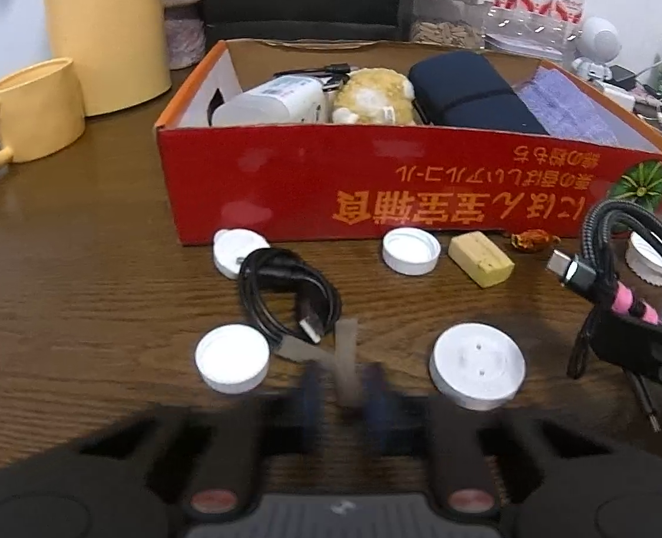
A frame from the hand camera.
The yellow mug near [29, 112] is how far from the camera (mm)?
~305 millimetres

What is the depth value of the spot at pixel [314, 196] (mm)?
~220 millimetres

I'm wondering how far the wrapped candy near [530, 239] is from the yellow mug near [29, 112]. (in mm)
~412 millimetres

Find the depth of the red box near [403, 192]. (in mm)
~222 millimetres

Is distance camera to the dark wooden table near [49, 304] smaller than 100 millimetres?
Nope

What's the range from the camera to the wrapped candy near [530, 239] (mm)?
~235 millimetres

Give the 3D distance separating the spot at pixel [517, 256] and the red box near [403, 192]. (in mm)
~80 millimetres

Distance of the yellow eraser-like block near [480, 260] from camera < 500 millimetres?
Yep

